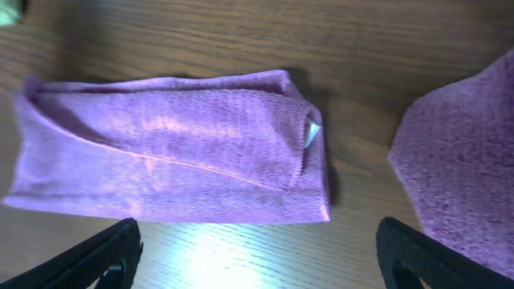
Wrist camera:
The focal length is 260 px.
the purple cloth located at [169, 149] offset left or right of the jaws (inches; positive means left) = +3
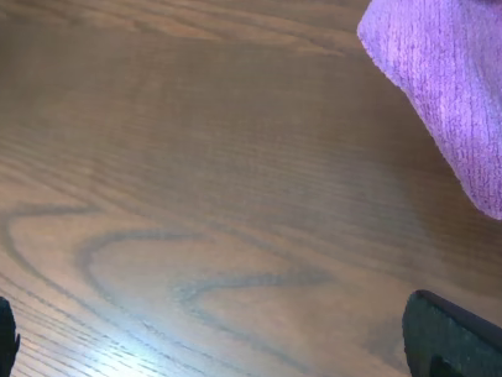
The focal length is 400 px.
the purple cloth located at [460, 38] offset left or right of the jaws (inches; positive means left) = -6
